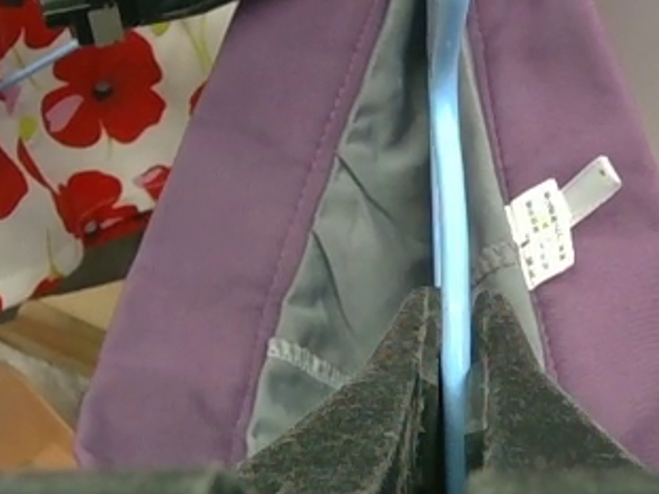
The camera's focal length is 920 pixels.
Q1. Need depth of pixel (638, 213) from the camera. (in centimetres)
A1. 20.6 centimetres.

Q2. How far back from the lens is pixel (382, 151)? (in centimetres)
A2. 23.0 centimetres.

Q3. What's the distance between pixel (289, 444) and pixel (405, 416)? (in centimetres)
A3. 1.2 centimetres.

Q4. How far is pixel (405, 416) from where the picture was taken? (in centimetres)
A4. 9.3 centimetres.

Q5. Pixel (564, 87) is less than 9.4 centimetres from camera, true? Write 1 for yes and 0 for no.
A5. 0

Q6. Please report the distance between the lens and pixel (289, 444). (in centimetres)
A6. 8.8 centimetres.

